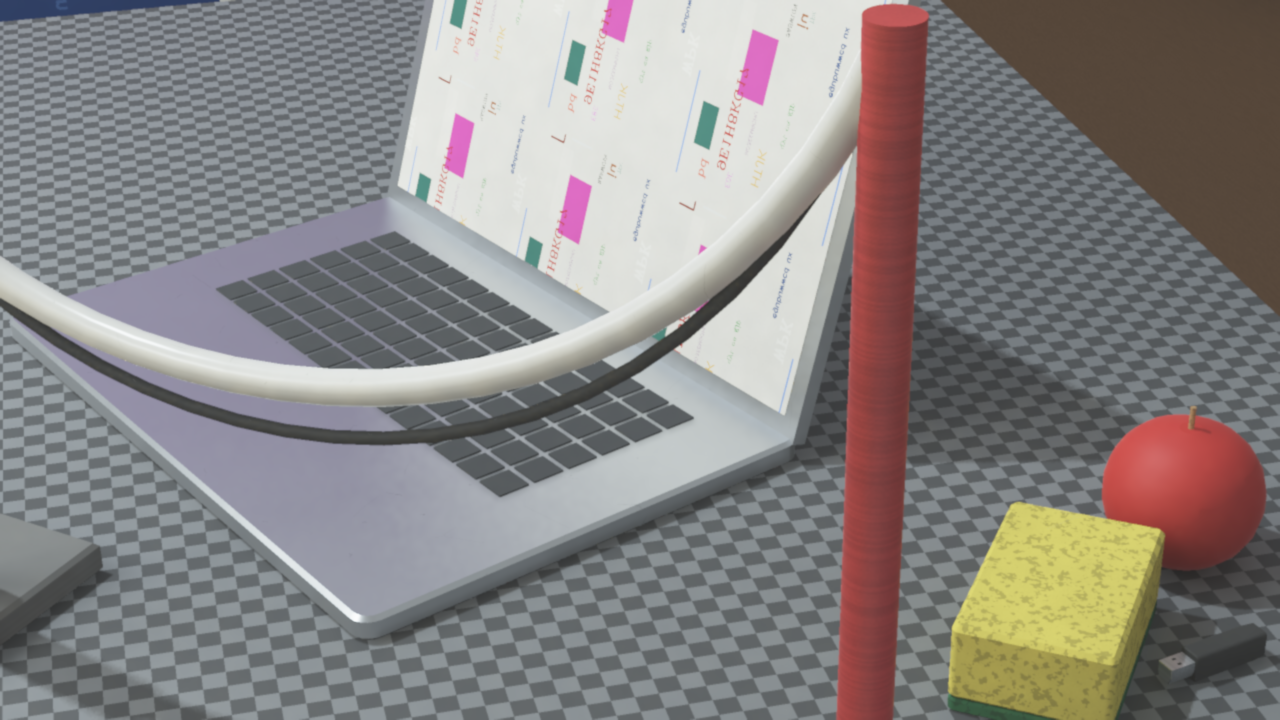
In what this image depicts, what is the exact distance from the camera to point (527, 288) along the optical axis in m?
1.192

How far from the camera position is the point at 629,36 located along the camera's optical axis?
1130 millimetres

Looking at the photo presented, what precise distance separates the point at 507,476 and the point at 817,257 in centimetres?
17.2

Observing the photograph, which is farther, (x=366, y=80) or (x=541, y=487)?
(x=366, y=80)

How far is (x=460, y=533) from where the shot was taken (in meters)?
0.986

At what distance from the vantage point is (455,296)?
3.888 ft

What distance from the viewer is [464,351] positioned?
1.130m

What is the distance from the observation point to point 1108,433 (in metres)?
1.077

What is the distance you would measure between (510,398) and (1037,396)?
25.7cm

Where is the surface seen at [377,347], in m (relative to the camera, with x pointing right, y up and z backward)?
(-0.131, 0.006, -1.135)

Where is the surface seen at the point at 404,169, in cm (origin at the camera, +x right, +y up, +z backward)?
(-13.3, 10.7, -128.3)

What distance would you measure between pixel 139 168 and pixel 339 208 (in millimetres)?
141

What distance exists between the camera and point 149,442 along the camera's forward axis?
1061 millimetres

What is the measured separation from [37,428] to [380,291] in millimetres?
194

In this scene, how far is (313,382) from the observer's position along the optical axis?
786 mm

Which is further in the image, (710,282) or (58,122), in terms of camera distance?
(58,122)

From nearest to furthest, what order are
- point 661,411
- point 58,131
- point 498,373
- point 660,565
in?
point 498,373, point 660,565, point 661,411, point 58,131
